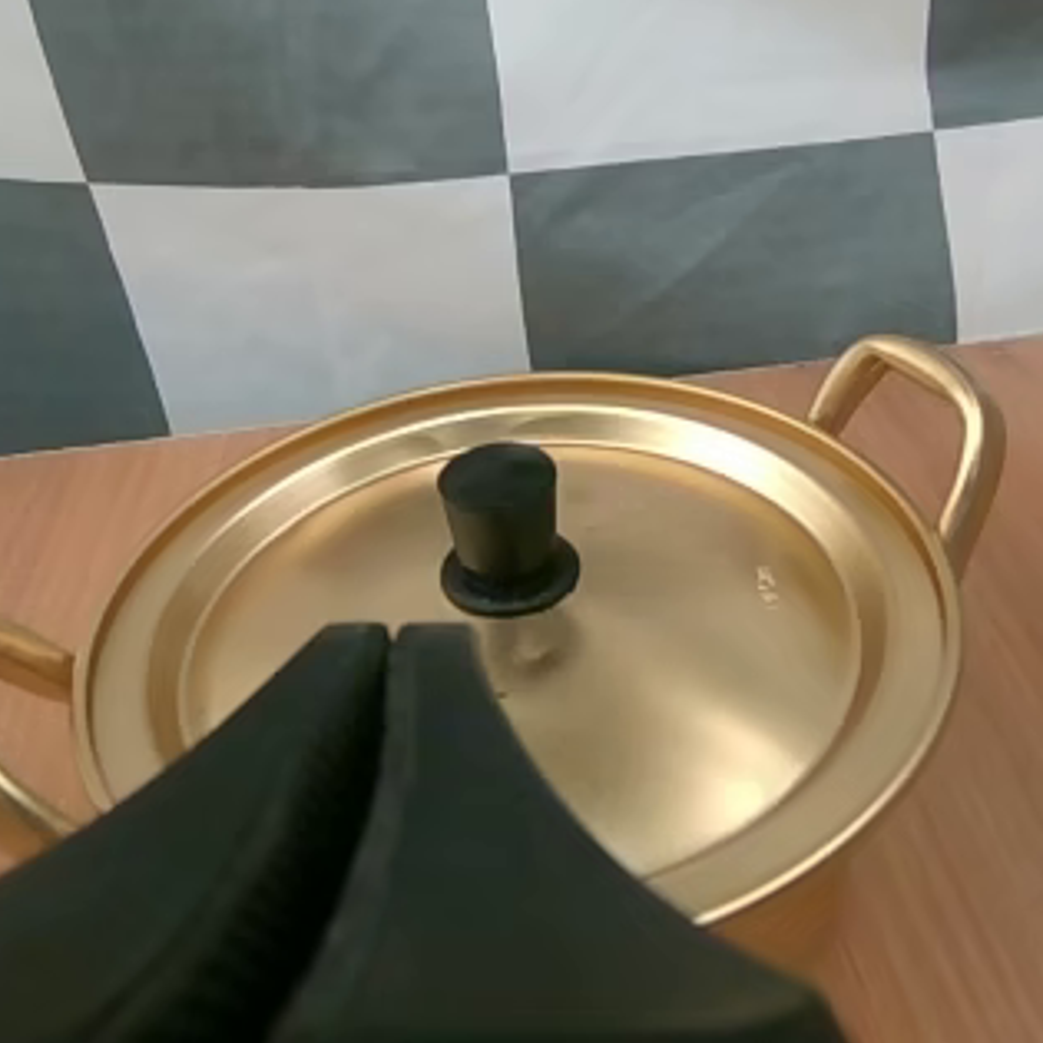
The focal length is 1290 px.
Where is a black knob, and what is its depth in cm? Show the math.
Location: (508, 567)
Edges: (505, 444), (511, 613)
Size in pixels = √((511 - 505)² + (613 - 444)²) = 169 px
True size ≈ 3.2 cm
Distance from the camera = focal length · true size / size in pixels = 1290 · 3.2 / 169 = 24.4 cm
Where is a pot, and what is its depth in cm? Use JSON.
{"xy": [716, 610], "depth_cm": 25.2}
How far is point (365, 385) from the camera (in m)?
0.49
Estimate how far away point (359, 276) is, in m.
0.47
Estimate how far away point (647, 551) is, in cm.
27.2
